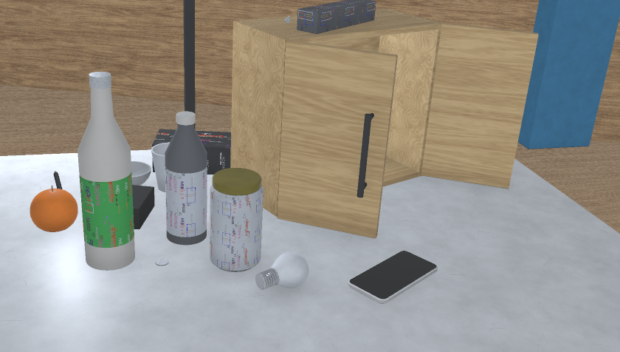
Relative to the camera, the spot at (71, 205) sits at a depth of 116.2 centimeters.
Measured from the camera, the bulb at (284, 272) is 103.4 centimeters away.
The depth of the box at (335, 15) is 124.0 centimeters.
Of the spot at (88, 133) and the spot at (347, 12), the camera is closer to the spot at (88, 133).
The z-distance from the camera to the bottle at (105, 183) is 102.2 centimeters.
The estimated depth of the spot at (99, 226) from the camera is 104.9 centimeters.
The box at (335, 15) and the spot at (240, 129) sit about 27.7 centimeters from each other.
